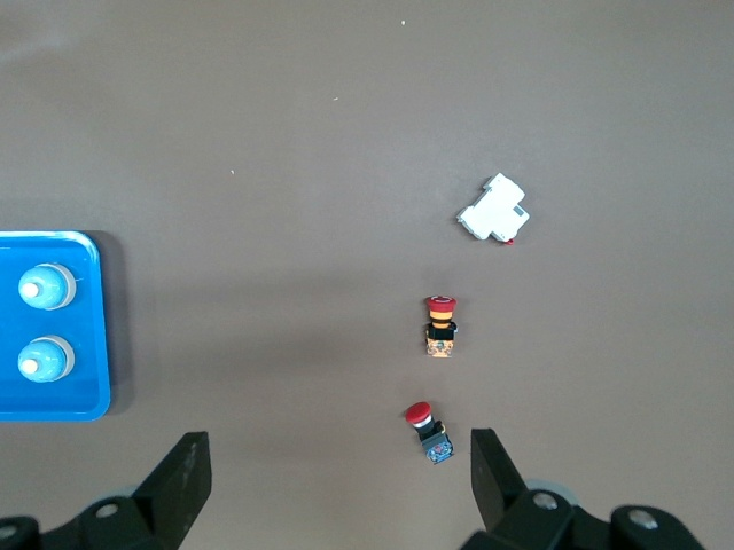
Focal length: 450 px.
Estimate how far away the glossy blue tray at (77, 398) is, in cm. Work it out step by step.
True size ~ 26.2 cm
Edge pixels: (55, 232), (55, 421)
Apparent size = 421 - 232 = 189 px
Distance = focal length * true size / apparent size = 450 * 26.2 / 189 = 62.4 cm
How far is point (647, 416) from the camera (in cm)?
61.3
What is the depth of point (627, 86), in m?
0.561
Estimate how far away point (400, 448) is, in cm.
63.1
